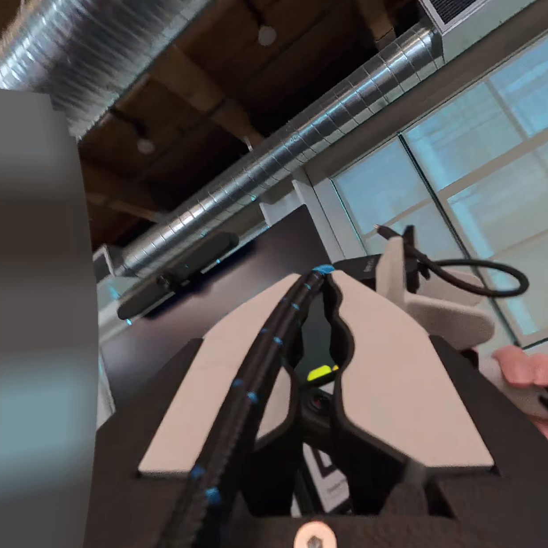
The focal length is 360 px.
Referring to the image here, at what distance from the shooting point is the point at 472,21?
2.069 m

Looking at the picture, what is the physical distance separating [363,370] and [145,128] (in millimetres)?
3420

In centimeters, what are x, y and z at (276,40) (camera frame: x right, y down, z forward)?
(5.5, -170.5, 278.4)

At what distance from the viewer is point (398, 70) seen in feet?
7.743

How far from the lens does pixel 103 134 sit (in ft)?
10.016

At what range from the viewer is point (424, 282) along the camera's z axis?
24.8 cm

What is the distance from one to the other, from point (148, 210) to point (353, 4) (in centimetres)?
237.5

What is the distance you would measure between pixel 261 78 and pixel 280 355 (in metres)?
3.331

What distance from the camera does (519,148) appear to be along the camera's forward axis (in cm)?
257.4

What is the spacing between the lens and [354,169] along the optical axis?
3307 millimetres

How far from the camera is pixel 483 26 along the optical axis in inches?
84.70

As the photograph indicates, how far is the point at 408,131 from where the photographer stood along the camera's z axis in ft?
10.096

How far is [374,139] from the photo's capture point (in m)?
3.155

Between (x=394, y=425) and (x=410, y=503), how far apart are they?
0.051ft

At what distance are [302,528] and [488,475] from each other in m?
0.034

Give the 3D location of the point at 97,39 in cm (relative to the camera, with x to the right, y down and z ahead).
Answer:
(-72.5, -98.7, 171.7)

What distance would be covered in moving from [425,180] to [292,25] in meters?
1.532

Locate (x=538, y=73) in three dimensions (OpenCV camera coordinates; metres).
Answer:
(2.038, -1.522, 2.575)
